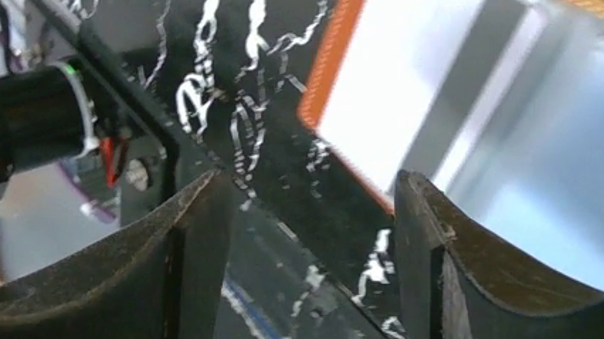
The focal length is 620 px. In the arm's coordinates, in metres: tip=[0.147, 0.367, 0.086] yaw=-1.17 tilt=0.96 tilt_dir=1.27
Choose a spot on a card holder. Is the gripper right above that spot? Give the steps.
Card holder: at (496, 84)
Spot straight below the gripper: (456, 127)
Gap right in the image ≈ 0.013 m
Gap up in the image ≈ 0.016 m
Image right, in the arm's axes = (cos(yaw), sin(yaw)) = (cos(-1.17), sin(-1.17)) = (0.390, -0.921)
Image up, in the arm's axes = (-sin(yaw), cos(yaw)) = (0.921, 0.390)
Move = gap right * image right + gap up * image up = 0.013 * (0.390, -0.921) + 0.016 * (0.921, 0.390) = (0.020, -0.006) m
Goal = tip + move = (0.147, 0.367) + (0.020, -0.006) = (0.167, 0.361) m
Length of the move = sqrt(0.020^2 + (-0.006)^2) = 0.021 m
Lined up (within 0.02 m)? 0.021 >= 0.02, so no
